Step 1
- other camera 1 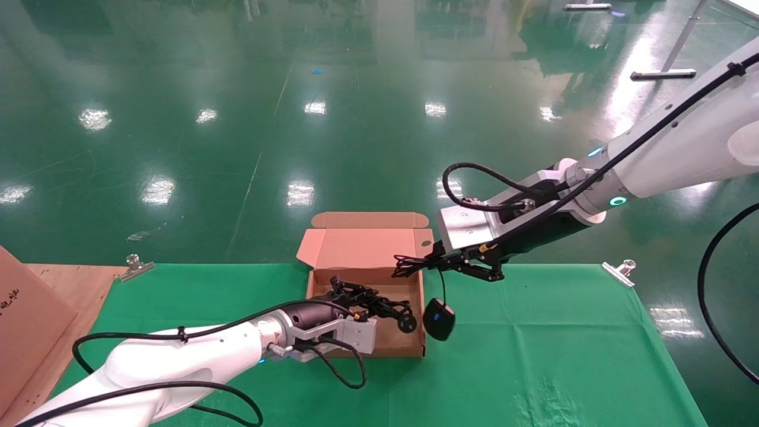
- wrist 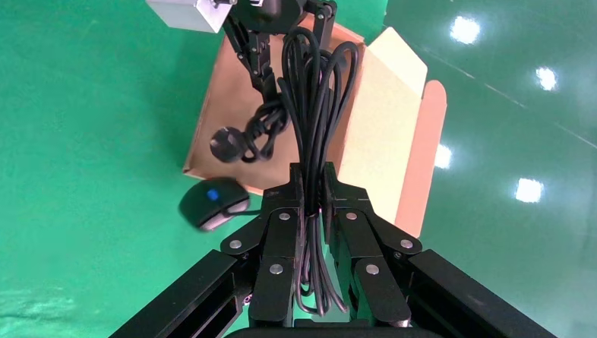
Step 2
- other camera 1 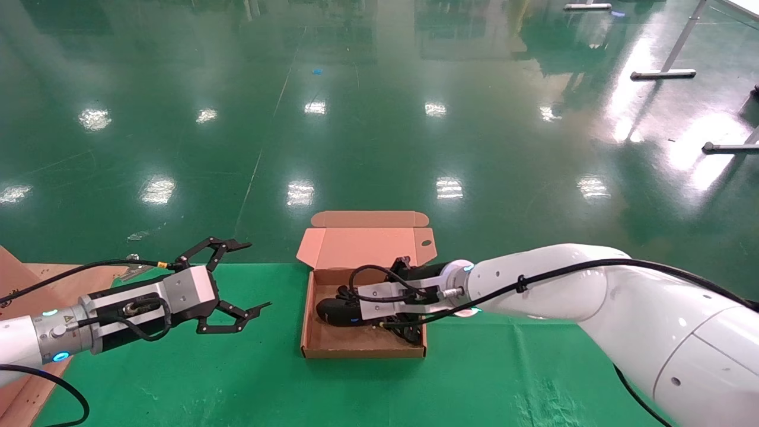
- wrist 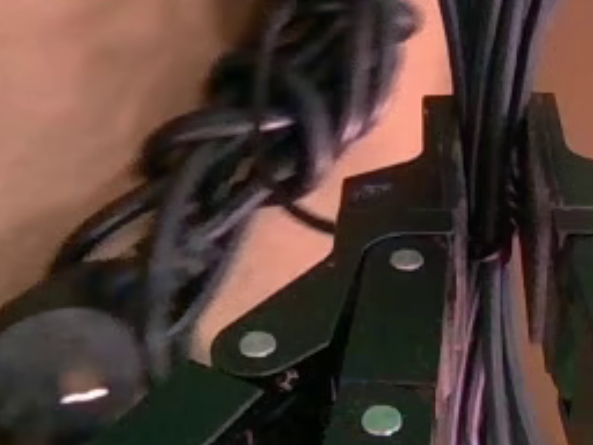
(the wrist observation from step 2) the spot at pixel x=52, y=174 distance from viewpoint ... 249 mm
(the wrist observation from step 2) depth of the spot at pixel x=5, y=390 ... 234 mm
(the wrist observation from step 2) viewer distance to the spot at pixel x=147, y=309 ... 241 mm
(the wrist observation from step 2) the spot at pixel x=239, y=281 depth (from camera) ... 275 mm
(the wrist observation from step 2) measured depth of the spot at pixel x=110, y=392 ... 236 mm
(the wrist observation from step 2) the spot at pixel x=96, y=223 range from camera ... 253 mm
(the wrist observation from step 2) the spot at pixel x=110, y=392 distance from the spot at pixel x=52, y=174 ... 53 mm
